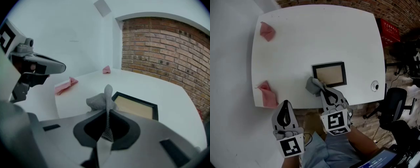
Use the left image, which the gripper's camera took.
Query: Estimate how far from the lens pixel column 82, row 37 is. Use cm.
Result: about 40.0 cm
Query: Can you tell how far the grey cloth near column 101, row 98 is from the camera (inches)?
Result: about 4.9 in
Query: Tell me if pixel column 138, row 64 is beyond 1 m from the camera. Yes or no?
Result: no
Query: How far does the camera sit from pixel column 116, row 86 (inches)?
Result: about 10.4 in
